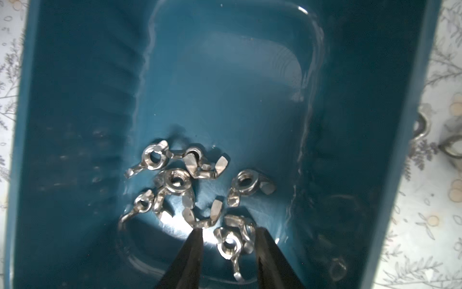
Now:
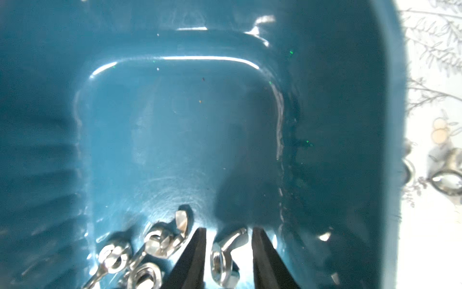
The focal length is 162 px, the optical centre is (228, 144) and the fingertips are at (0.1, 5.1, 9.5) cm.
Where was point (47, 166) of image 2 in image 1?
[123, 63]
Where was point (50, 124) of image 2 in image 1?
[130, 28]
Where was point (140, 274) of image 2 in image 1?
[173, 176]
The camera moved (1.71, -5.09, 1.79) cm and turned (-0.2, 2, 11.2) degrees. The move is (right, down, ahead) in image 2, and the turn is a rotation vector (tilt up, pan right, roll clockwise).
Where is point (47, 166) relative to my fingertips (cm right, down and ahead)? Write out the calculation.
Match in image 1: (123, 63)
Lens distortion: small, but non-square pixels can throw off triangulation
Depth by eye ≈ 9.4 cm
Right of the camera = (x - centre x) * depth / focal length = (47 - 228) * 9.4 / 162 = -10.5 cm
Down from the camera = (y - centre y) * depth / focal length = (166 - 144) * 9.4 / 162 = 1.3 cm
Offset = (right, down, depth) - fingertips = (-10.5, 1.3, 9.4) - (0.1, 5.1, 9.5) = (-10.6, -3.8, -0.1) cm
Between the fingers? no
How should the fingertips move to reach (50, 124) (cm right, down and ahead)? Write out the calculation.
Match in image 1: (130, 28)
Lens distortion: small, but non-square pixels can throw off triangulation
Depth by eye ≈ 9.5 cm
Right of the camera = (x - centre x) * depth / focal length = (50 - 228) * 9.5 / 162 = -10.4 cm
Down from the camera = (y - centre y) * depth / focal length = (124 - 144) * 9.5 / 162 = -1.2 cm
Offset = (right, down, depth) - fingertips = (-10.4, -1.2, 9.5) - (0.1, 5.1, 9.5) = (-10.5, -6.3, 0.0) cm
Between the fingers? no
